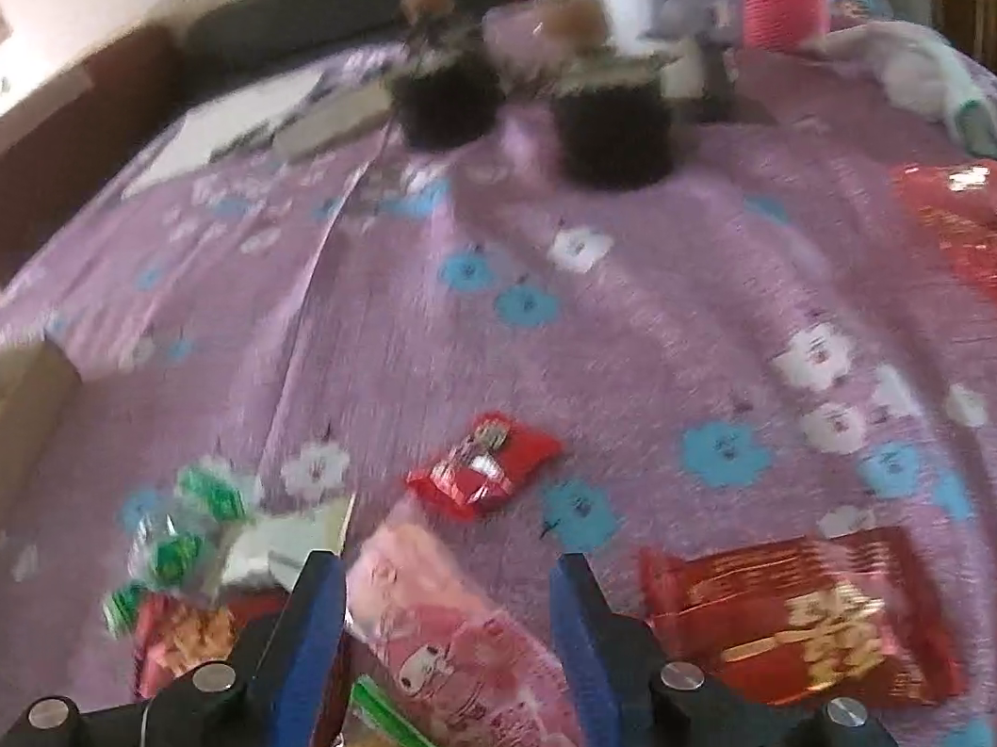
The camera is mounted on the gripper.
Is the large red pack supposed to come closer to the camera or go farther from the camera to get to the small red packet at pixel (483, 466)?
Farther

Someone wants to drag the pink packet at pixel (475, 673) to the large red pack. Do they drag it right or left in the picture?
Right

Toward which side of the frame must the small red packet at pixel (483, 466) be moved to get to the large red pack? Say left or right.
Right

in the photo, does the small red packet at pixel (483, 466) have to go down or up to get to the pink packet at pixel (475, 673)?
Down

To drag the small red packet at pixel (483, 466) across to the large red pack, does it go up or down in the image?
Down

